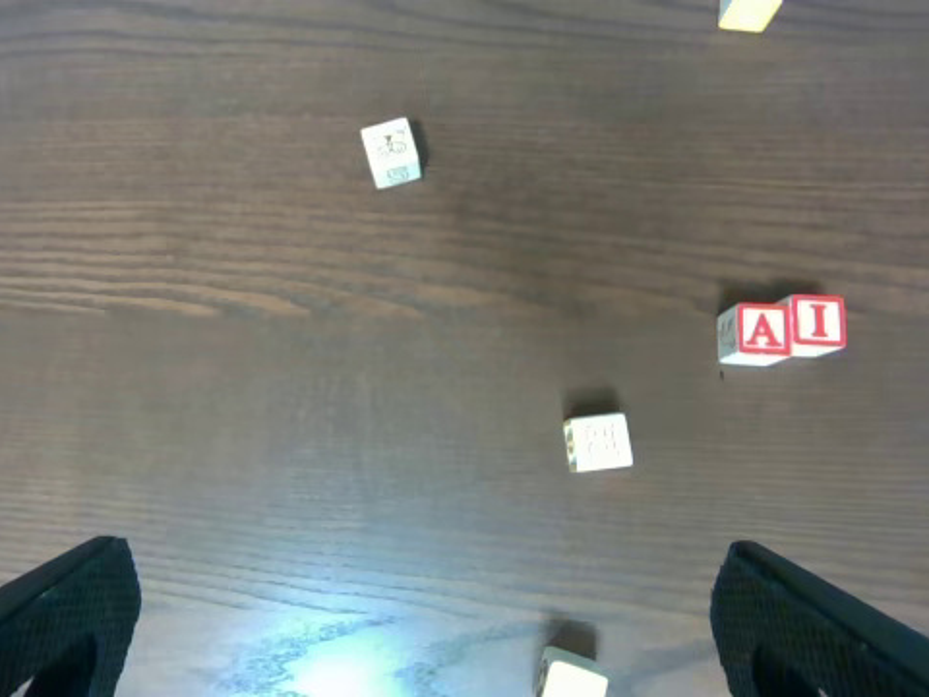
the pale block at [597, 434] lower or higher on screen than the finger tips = Higher.
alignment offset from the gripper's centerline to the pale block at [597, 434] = 10 cm right / 12 cm down.
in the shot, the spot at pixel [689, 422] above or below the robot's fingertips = Above.
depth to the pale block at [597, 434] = 35 cm.
